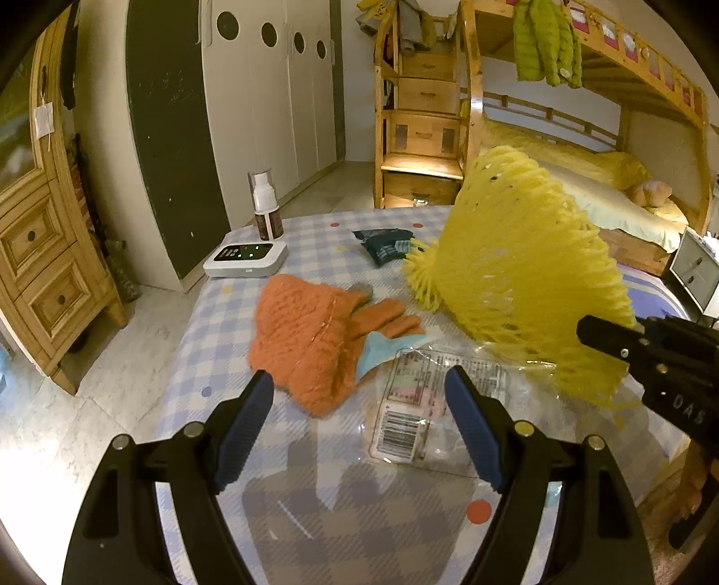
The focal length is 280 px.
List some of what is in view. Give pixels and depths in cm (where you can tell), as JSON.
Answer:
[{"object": "bunk bed", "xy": [587, 145]}, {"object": "orange knitted glove", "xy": [315, 333], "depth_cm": 15.8}, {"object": "spray bottle", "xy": [266, 207], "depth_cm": 32.0}, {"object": "dark snack packet", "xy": [382, 243], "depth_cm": 29.4}, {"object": "wooden cabinet", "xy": [40, 252]}, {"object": "barcode label", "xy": [414, 406], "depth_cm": 16.4}]

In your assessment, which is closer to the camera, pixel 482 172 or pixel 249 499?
pixel 249 499

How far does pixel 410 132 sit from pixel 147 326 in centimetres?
160.9

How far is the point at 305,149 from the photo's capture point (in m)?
1.753

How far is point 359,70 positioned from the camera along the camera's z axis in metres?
1.978

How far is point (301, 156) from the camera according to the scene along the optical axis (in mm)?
1713

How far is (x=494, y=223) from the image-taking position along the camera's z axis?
158 millimetres

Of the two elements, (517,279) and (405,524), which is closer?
(405,524)

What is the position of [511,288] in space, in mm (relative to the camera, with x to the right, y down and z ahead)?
(99, -3, 162)

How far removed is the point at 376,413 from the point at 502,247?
13.2 centimetres

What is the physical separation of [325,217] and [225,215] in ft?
3.096

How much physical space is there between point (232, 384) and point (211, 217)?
1.091 m

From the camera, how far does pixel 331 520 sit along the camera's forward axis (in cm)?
10.8

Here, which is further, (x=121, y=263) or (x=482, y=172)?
(x=121, y=263)

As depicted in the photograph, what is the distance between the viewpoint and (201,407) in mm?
161

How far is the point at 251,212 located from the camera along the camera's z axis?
132.1cm

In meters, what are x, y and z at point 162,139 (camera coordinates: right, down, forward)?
(-0.678, -0.542, 0.673)

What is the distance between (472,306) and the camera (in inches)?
7.64
